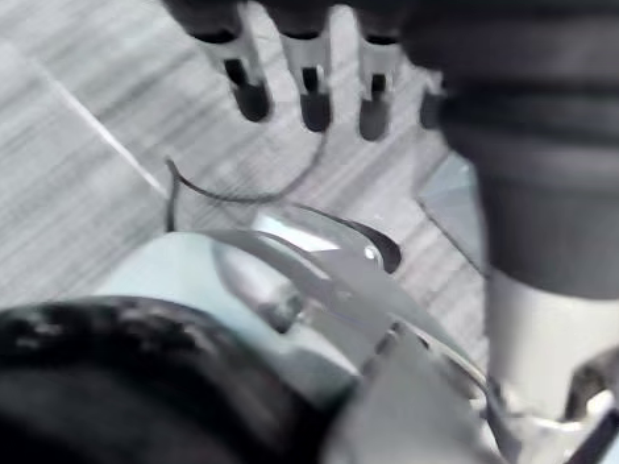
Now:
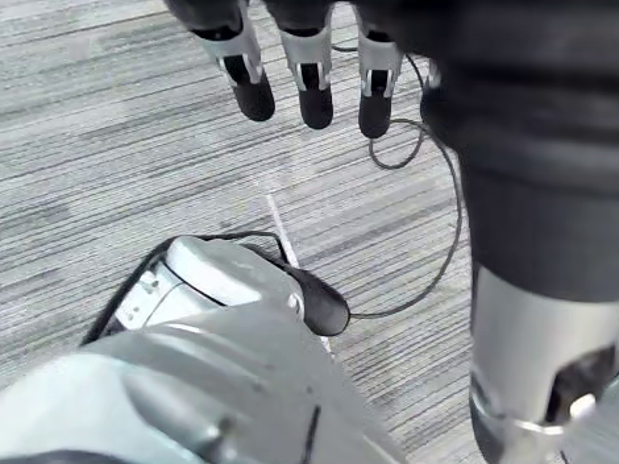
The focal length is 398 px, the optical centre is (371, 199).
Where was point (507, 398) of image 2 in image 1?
on the gripper
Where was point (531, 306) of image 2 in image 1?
on the gripper
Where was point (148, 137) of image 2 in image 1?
out of view
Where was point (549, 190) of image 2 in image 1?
on the gripper
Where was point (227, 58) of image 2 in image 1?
on the gripper
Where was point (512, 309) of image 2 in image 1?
on the gripper
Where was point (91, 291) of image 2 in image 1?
out of view
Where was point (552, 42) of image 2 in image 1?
on the gripper
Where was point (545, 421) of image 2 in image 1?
on the gripper
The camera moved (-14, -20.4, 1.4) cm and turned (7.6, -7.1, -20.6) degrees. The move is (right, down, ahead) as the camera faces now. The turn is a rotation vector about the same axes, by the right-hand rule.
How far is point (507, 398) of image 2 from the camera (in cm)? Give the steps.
Same point in image 1: it moves with the camera, so can't triangulate
Estimated depth ≈ 8.5 cm
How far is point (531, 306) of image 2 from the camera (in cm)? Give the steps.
Same point in image 1: it moves with the camera, so can't triangulate
Estimated depth ≈ 6.5 cm
